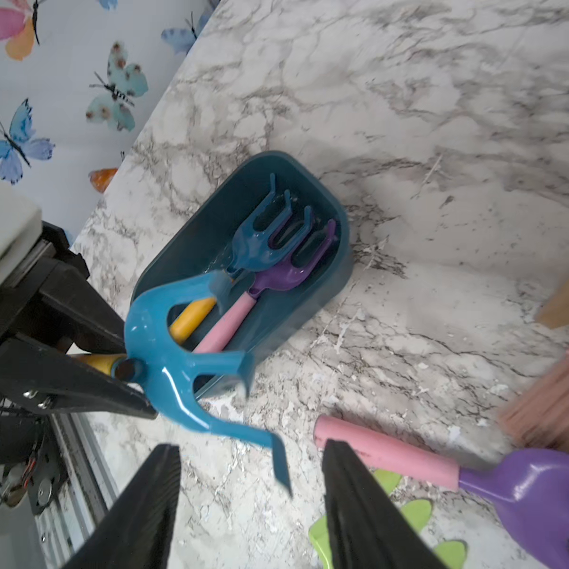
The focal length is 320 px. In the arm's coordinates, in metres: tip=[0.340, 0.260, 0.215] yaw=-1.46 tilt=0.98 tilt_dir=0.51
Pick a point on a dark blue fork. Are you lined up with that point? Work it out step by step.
Dark blue fork: at (246, 246)
Spot straight below the gripper: (367, 445)
Error right in the picture ≈ -0.098 m
Error up in the picture ≈ 0.181 m
Picture right, in the arm's axes = (cos(yaw), sin(yaw)) = (cos(-1.46), sin(-1.46)) = (0.111, -0.994)
Picture up, in the arm's axes = (-sin(yaw), cos(yaw)) = (0.994, 0.111)
Move = error right * picture right + error up * picture up = -0.098 * (0.111, -0.994) + 0.181 * (0.994, 0.111) = (0.169, 0.118) m
Goal = tip + move = (0.340, 0.260) + (0.169, 0.118) = (0.509, 0.378) m
Length of the move = sqrt(0.169^2 + 0.118^2) = 0.206 m
Lined up (within 0.02 m)? 0.206 >= 0.02, so no
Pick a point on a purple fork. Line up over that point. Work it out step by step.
Purple fork: at (282, 276)
Spot straight below the gripper: (367, 445)
Error right in the picture ≈ -0.062 m
Error up in the picture ≈ 0.146 m
Picture right, in the arm's axes = (cos(yaw), sin(yaw)) = (cos(-1.46), sin(-1.46)) = (0.111, -0.994)
Picture up, in the arm's axes = (-sin(yaw), cos(yaw)) = (0.994, 0.111)
Move = error right * picture right + error up * picture up = -0.062 * (0.111, -0.994) + 0.146 * (0.994, 0.111) = (0.138, 0.078) m
Goal = tip + move = (0.340, 0.260) + (0.138, 0.078) = (0.478, 0.338) m
Length of the move = sqrt(0.138^2 + 0.078^2) = 0.159 m
Lined up to begin with (within 0.02 m)? 0.159 >= 0.02, so no
